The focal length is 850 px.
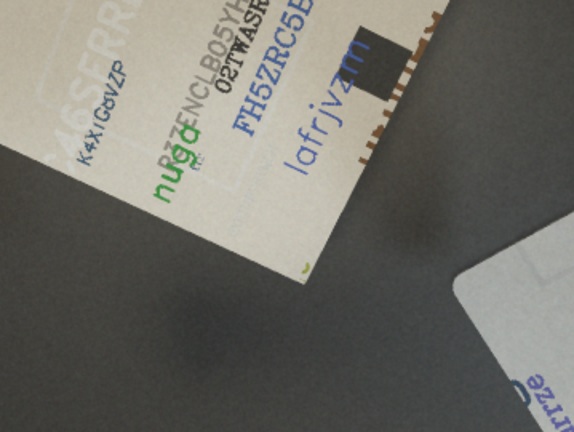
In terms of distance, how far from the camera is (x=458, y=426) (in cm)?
17.7

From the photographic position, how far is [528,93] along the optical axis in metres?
0.153

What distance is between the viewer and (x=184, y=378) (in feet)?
0.592

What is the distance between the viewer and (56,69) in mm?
138

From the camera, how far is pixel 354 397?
0.177 metres

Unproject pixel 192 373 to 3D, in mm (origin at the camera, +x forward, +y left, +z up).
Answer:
(180, 20, -33)

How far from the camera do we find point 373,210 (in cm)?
16.3

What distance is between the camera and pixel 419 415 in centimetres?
17.7

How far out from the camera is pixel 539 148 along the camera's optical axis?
15.6 centimetres

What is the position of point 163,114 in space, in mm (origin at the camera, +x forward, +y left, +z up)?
(139, 20, 17)

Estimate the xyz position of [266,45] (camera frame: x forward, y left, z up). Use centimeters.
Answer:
(13.3, 0.3, 2.7)

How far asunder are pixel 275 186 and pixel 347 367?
2.04 inches

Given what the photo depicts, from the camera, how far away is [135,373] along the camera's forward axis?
0.181m
